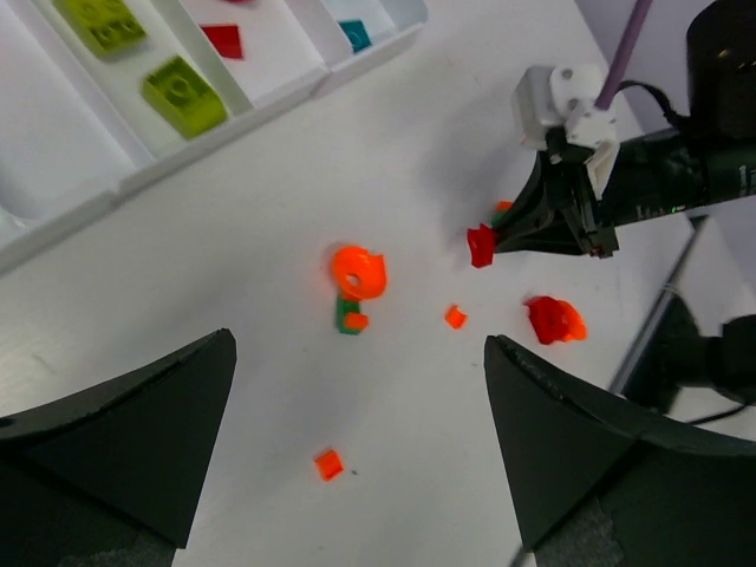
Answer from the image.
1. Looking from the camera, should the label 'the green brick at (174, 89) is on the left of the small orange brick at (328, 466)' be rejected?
no
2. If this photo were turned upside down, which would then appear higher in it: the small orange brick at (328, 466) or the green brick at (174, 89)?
the small orange brick
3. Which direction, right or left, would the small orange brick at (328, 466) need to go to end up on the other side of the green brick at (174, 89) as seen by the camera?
left
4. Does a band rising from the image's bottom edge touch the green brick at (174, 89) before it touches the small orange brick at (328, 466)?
no
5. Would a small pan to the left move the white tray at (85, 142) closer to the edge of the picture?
no
